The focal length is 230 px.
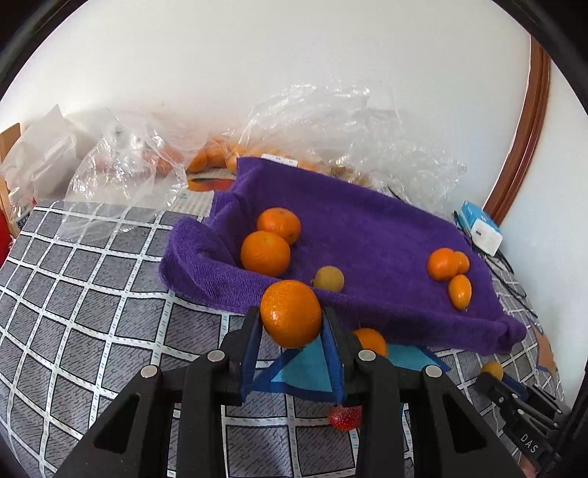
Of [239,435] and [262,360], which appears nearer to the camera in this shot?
[239,435]

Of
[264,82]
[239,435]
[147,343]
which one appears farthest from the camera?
[264,82]

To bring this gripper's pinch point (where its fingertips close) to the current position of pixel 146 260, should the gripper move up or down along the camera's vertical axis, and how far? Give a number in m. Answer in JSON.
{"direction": "up", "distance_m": 0.031}

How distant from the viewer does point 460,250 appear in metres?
0.274

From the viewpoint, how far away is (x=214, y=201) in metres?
0.193

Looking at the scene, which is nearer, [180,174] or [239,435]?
[239,435]

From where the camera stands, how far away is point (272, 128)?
0.323 m

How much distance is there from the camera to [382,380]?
0.063 metres

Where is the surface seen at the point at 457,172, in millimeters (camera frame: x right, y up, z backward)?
(307, 153, -312)

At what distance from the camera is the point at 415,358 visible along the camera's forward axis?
158 millimetres

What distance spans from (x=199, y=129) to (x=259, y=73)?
151mm

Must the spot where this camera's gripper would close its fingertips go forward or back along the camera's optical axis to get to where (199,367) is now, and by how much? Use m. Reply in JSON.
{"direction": "back", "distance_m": 0.062}

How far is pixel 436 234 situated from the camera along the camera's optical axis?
0.306 meters

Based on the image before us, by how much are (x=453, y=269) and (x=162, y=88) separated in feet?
1.819

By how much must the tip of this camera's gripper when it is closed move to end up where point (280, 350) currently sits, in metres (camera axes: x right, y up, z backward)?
(-0.006, -0.030, -0.013)

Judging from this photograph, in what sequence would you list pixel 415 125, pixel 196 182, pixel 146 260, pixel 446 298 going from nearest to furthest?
pixel 146 260
pixel 446 298
pixel 196 182
pixel 415 125

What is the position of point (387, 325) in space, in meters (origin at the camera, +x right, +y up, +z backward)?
(0.072, -0.052, -0.151)

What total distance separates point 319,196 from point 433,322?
210 mm

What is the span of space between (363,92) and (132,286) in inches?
13.82

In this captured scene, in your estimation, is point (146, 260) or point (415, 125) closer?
point (146, 260)

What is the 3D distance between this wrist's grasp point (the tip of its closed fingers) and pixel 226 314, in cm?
5.2

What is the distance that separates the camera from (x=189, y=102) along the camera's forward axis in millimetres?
320

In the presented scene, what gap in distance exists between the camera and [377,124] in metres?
0.343

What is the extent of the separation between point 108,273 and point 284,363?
0.526ft

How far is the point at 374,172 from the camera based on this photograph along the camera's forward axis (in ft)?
1.101

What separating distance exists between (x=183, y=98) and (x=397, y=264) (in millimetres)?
449

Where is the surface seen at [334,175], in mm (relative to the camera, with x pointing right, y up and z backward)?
(72, 130, -348)
